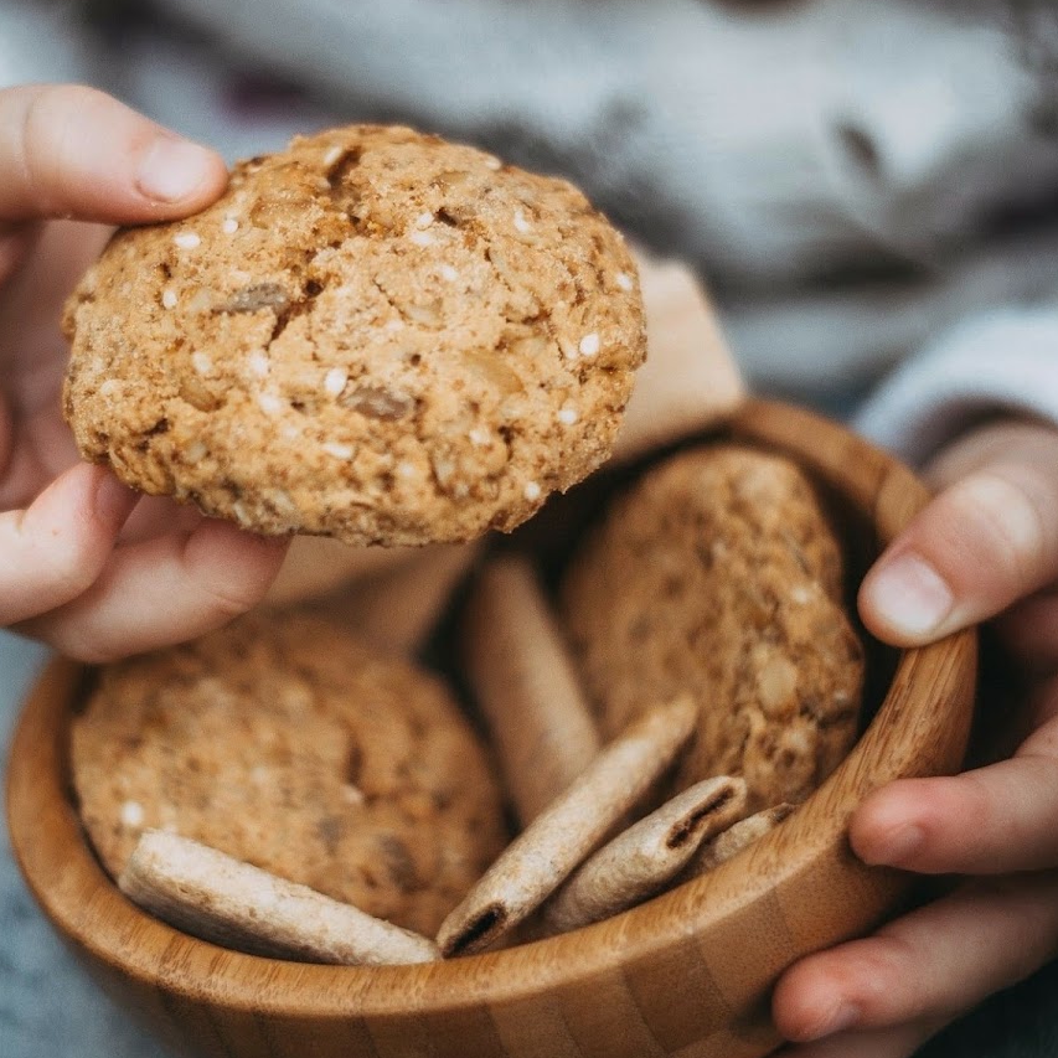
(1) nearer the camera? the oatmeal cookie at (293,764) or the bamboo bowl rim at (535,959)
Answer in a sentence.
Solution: The nearer one is the bamboo bowl rim.
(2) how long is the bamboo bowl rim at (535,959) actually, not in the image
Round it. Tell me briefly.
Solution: 13 cm.
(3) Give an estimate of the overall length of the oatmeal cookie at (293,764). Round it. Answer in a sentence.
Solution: It measures roughly 7 cm.
